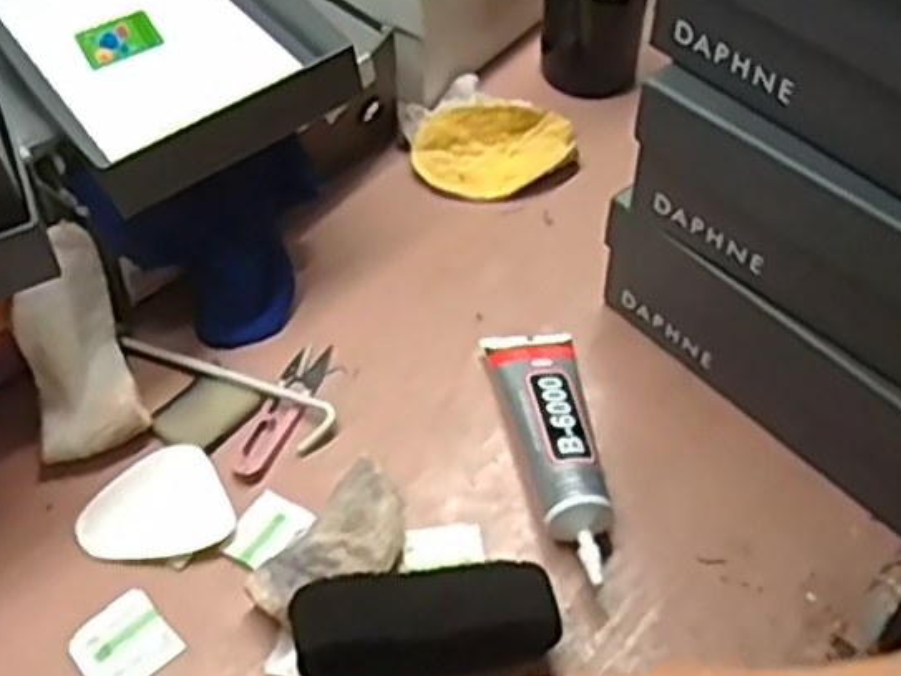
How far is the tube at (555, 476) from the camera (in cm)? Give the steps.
Edges: (534, 335), (593, 587)
Actual size ≈ 14.9 cm
Apparent size = √((593 − 534)² + (587 − 335)²) = 259 px
Focal length ≈ 1090 px
Depth = focal length × actual size / apparent size = 1090 × 14.9 / 259 = 62.7 cm
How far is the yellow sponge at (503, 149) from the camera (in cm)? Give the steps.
Edges: (410, 149), (577, 149)
Actual size ≈ 12.2 cm
Apparent size = 577 − 410 = 167 px
Depth = focal length × actual size / apparent size = 1090 × 12.2 / 167 = 79.6 cm
